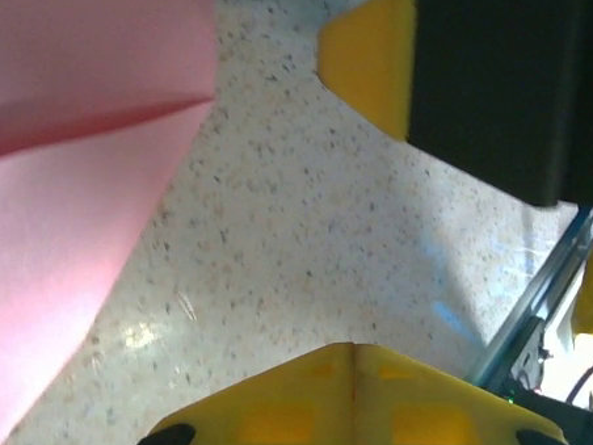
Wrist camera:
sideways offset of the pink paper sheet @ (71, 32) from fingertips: Left 6.9 centimeters
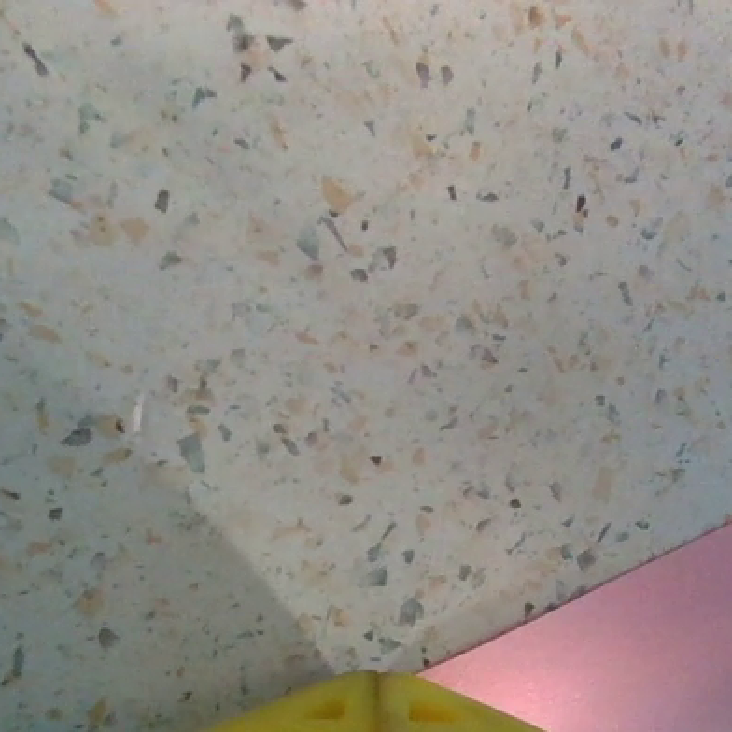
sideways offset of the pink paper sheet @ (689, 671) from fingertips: Right 5.2 centimeters
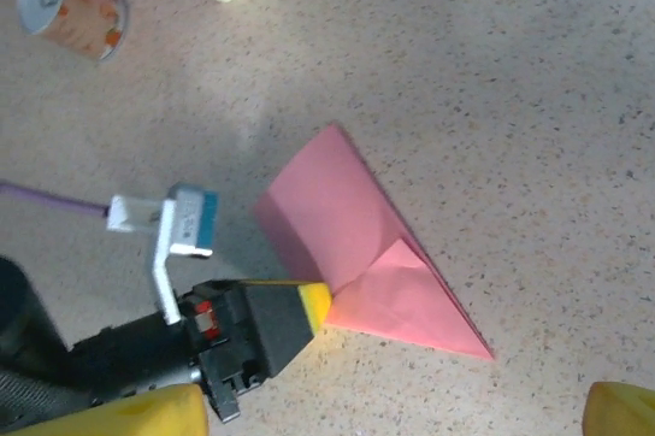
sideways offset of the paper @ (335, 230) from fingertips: Left 4.0 centimeters
